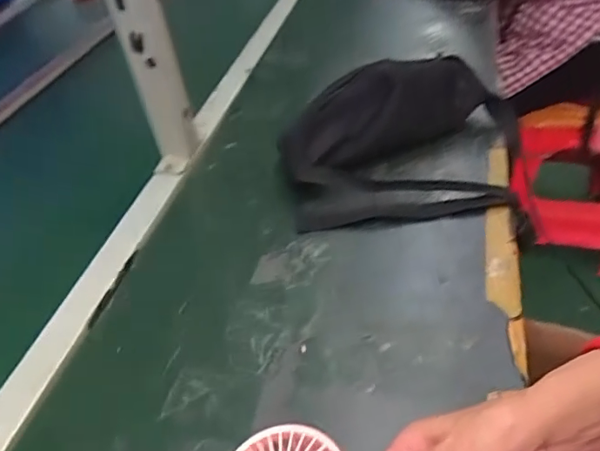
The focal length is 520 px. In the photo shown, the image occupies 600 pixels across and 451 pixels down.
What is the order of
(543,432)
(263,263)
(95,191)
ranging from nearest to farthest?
1. (543,432)
2. (263,263)
3. (95,191)

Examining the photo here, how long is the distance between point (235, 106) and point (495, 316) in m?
0.471

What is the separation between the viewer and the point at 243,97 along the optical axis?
30.59 inches

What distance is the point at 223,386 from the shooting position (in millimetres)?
435

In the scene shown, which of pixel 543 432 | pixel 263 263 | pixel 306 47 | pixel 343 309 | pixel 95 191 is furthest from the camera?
pixel 306 47

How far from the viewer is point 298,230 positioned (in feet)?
1.863

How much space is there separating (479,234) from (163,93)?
41.1cm

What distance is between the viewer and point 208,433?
41.1cm

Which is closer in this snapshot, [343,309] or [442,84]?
[343,309]

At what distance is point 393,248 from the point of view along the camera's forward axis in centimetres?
54.0

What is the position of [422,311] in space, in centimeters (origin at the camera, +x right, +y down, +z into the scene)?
(11.2, 7.8, 47.2)

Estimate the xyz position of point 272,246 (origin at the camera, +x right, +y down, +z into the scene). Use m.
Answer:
(-0.030, 0.023, 0.559)

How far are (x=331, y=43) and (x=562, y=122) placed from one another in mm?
545

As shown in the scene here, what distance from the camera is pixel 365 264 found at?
1.731 feet

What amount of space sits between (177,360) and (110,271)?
14.2 centimetres

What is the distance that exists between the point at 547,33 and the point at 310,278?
80.3 cm

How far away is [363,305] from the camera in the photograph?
19.18 inches

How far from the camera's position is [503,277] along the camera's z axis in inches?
18.65

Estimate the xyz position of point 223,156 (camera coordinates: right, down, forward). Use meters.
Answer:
(-0.103, -0.092, 0.690)

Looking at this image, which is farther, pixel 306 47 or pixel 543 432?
pixel 306 47

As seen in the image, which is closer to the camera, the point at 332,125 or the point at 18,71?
the point at 332,125

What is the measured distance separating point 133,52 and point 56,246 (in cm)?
47.2

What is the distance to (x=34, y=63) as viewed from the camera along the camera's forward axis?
4.039 ft
